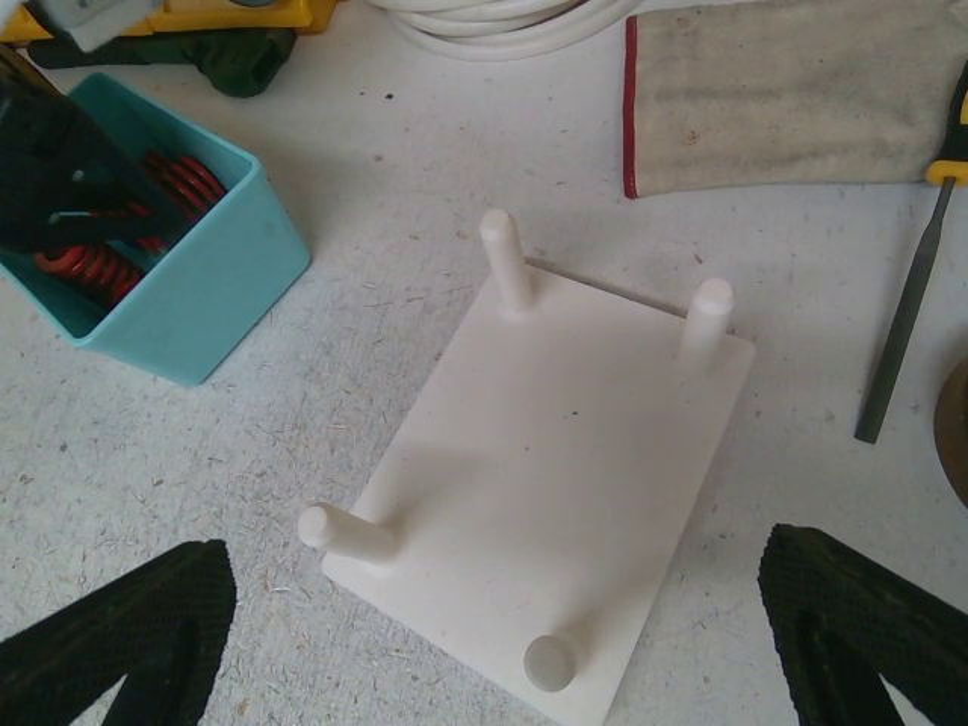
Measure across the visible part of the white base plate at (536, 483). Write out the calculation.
True size ≈ 15.8 cm
Edges: (457, 657), (608, 294)
Apparent size = √((608 − 457)² + (657 − 294)²) = 393 px
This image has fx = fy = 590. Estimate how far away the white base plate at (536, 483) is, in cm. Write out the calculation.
Depth = focal length × true size / apparent size = 590 × 15.8 / 393 = 23.7 cm
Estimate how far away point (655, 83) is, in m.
0.302
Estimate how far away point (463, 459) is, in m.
0.239
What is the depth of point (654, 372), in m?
0.243
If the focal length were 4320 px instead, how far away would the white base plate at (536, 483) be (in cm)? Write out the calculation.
Depth = focal length × true size / apparent size = 4320 × 15.8 / 393 = 173.7 cm
